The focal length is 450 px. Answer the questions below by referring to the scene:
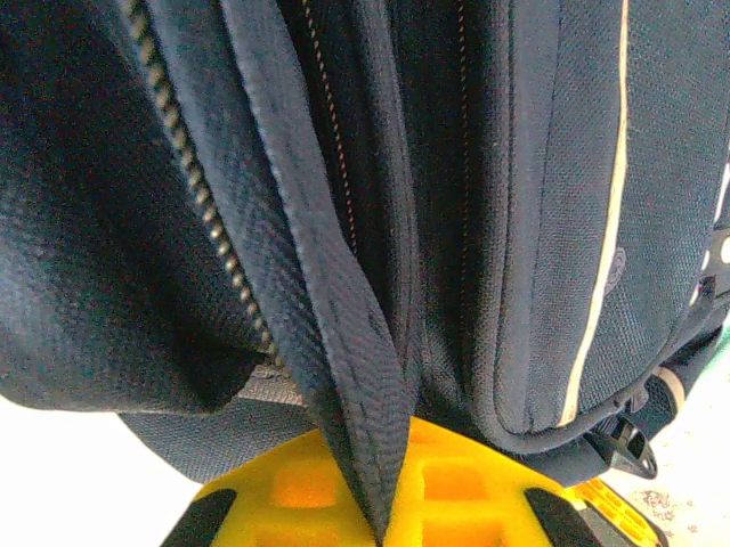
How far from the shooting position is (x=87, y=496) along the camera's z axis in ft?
0.569

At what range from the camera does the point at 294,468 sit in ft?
0.231

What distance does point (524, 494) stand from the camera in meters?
0.061

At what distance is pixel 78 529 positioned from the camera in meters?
0.176

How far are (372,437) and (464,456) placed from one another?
0.062 ft

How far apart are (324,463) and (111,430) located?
0.441ft

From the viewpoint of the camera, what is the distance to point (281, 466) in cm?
7.1

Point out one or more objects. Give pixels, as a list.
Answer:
- webbing strip [331,285]

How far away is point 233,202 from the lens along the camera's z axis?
50mm

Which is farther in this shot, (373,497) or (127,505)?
(127,505)

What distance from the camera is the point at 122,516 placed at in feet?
0.609

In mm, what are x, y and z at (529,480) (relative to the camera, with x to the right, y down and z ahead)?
(24, 30, 64)

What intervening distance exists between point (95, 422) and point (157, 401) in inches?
4.45

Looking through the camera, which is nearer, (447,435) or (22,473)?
(447,435)

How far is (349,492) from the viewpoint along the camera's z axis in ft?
0.207

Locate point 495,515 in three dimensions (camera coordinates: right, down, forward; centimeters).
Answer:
(1.7, 3.1, 5.7)

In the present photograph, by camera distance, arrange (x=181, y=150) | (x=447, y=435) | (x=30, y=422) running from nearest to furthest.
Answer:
(x=181, y=150) < (x=447, y=435) < (x=30, y=422)
